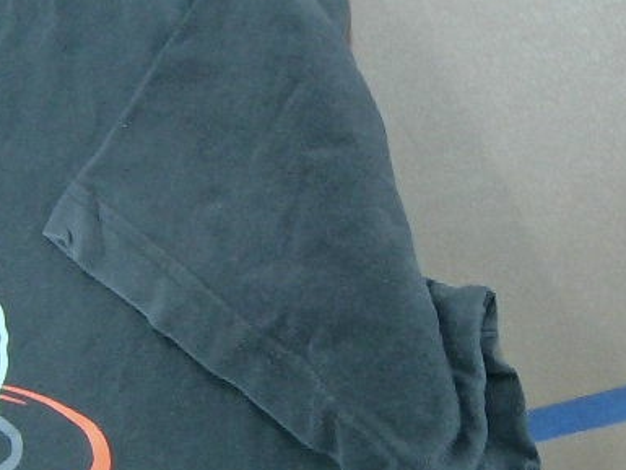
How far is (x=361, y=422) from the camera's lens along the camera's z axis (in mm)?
221

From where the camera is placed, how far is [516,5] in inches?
10.42

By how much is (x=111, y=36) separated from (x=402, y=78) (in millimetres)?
126

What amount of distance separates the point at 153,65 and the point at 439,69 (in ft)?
0.362

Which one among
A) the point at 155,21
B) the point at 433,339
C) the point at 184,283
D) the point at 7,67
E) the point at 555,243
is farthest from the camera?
the point at 7,67

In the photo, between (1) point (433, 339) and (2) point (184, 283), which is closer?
(1) point (433, 339)

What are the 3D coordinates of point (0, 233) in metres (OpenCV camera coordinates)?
(-0.129, -0.001, 0.311)

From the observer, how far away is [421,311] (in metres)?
0.220

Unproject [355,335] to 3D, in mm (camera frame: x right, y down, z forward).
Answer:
(13, 31, 227)

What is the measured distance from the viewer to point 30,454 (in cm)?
28.1

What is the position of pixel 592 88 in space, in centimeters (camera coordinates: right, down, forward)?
(9.1, -4.7, 24.9)

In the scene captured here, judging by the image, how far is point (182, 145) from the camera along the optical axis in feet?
0.929

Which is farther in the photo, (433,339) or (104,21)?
(104,21)

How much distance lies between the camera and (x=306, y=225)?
24.6 cm

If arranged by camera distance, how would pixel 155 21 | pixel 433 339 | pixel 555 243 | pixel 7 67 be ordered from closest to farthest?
pixel 433 339
pixel 555 243
pixel 155 21
pixel 7 67

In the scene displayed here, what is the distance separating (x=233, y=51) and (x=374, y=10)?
5.4cm

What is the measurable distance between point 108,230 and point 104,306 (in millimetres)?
29

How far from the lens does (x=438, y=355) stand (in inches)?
8.49

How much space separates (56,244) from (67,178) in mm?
28

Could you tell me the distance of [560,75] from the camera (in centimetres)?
25.3

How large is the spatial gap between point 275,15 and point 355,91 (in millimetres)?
47

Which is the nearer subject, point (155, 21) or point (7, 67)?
point (155, 21)

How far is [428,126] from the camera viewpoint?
264mm
